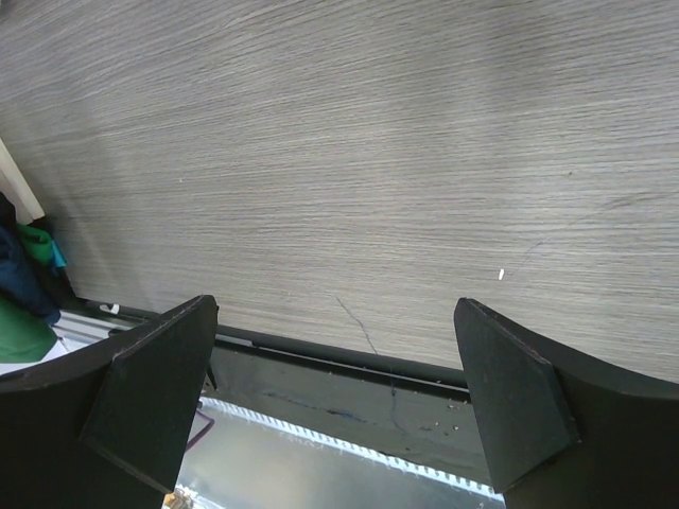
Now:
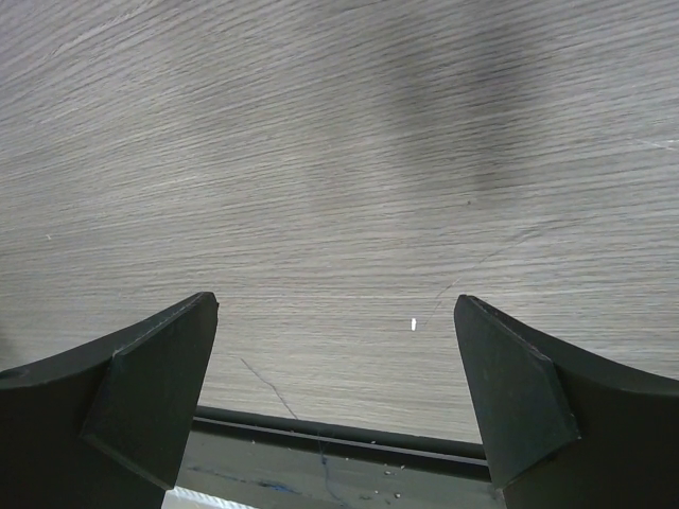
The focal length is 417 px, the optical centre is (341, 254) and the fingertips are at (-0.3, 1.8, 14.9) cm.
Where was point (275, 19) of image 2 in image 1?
[425, 12]
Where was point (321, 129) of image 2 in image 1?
[453, 104]
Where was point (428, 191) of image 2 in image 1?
[536, 161]
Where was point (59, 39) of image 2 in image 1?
[233, 14]
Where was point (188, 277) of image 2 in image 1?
[303, 222]
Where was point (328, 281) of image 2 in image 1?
[431, 233]
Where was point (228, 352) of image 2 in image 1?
[325, 290]
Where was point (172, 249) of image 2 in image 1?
[293, 197]
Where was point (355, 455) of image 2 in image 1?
[423, 390]
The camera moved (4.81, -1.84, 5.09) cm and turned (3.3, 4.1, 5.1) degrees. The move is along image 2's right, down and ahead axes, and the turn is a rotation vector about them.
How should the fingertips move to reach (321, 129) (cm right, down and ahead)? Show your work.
In image 1: (453, 104)
Lens distortion: small
Corrected for the turn = (453, 104) rotated by (-3.3, -4.1, -5.1) degrees = (408, 125)
Shift in x = 408 - 321 = 87 px
Pixels from centre = 408 - 341 = 67 px
Depth = (focal length * move right - pixels from centre * move ahead) / shift = (417 * 4.81 - 67 * 5.09) / 87 = (2005.77 - 341.03) / 87 = 1664.74 / 87 = 19.1 cm
Right of the camera = (x - centre x) * depth / focal length = (321 - 341) * 19.1 / 417 = -0.9 cm
Down from the camera = (y - centre y) * depth / focal length = (129 - 254) * 19.1 / 417 = -5.7 cm
From the fingertips = (right, down, depth) - fingertips = (-0.9, -5.7, 19.1) - (-0.3, 1.8, 14.9) = (-0.6, -7.5, 4.2) cm
If I closed now, would that point be between the fingertips? no
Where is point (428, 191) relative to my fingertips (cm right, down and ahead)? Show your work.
In image 1: (536, 161)
Lens distortion: small
Corrected for the turn = (536, 161) rotated by (-3.3, -4.1, -5.1) degrees = (491, 173)
Shift in x = 491 - 428 = 63 px
Pixels from centre = 491 - 341 = 150 px
Depth = (focal length * move right - pixels from centre * move ahead) / shift = (417 * 4.81 - 150 * 5.09) / 63 = (2005.77 - 763.5) / 63 = 1242.27 / 63 = 19.7 cm
Right of the camera = (x - centre x) * depth / focal length = (428 - 341) * 19.7 / 417 = 4.1 cm
Down from the camera = (y - centre y) * depth / focal length = (191 - 254) * 19.7 / 417 = -3.0 cm
From the fingertips = (right, down, depth) - fingertips = (4.1, -3.0, 19.7) - (-0.3, 1.8, 14.9) = (4.4, -4.8, 4.8) cm
If I closed now, would that point be between the fingertips? no
